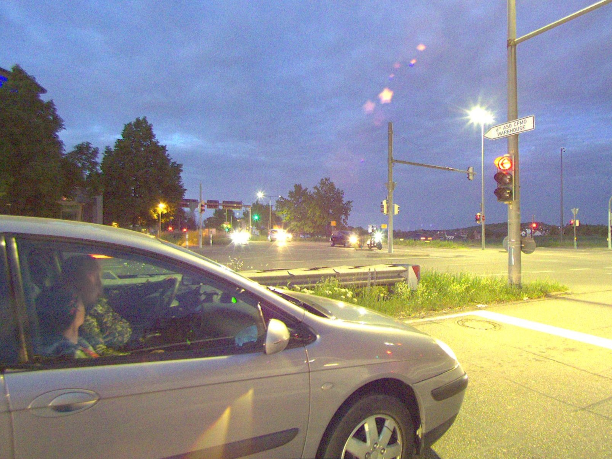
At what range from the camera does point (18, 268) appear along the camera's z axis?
186 cm

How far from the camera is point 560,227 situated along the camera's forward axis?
157 feet

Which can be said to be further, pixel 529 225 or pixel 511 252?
pixel 529 225

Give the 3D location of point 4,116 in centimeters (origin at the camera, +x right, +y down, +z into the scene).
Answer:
(-2068, -749, 2717)

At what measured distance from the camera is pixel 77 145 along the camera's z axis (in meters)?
31.3

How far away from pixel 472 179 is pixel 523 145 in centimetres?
1984

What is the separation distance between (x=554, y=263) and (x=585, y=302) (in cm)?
1283

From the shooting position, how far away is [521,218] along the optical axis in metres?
9.18

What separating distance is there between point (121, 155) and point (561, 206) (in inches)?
2107

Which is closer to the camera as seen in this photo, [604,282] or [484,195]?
[604,282]

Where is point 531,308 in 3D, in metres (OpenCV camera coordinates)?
(4.46, 1.51, 7.21)

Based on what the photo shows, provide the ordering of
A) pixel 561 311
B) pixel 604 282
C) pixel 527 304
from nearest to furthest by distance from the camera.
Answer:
pixel 561 311 < pixel 527 304 < pixel 604 282

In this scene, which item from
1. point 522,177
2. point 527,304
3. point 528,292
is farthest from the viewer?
point 522,177

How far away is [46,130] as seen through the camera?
94.8 ft

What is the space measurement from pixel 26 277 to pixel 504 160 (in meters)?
9.87

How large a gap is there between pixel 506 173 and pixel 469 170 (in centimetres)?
2044

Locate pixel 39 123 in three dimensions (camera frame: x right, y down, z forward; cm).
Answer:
(-1798, -691, 2663)

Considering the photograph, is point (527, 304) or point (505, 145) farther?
point (505, 145)

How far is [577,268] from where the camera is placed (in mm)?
16053

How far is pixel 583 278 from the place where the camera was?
1224 centimetres

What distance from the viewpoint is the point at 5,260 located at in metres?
1.50

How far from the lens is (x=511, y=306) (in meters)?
7.42

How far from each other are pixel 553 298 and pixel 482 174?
2614 cm
